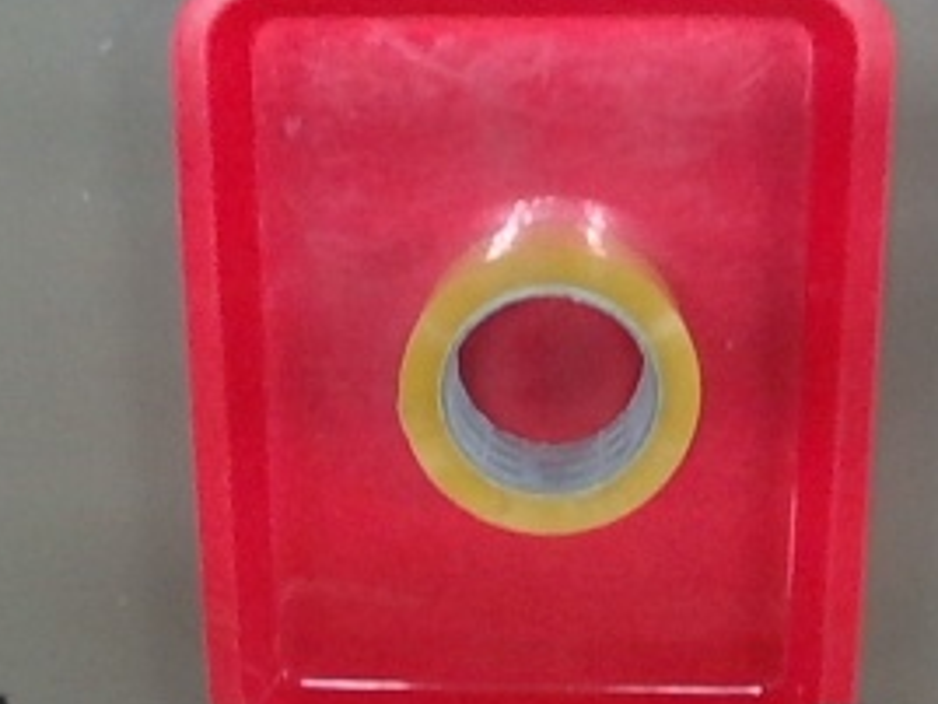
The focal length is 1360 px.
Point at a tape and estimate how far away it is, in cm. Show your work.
Position in the image: (523, 485)
Edge pixels: (439, 488), (661, 280)
Apparent size = √((661 - 439)² + (488 - 280)²) = 304 px
Physical size ≈ 11.4 cm
Depth = focal length × physical size / apparent size = 1360 × 11.4 / 304 = 51.0 cm
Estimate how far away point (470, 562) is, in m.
0.57
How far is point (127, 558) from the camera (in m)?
0.57
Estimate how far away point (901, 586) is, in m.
0.57
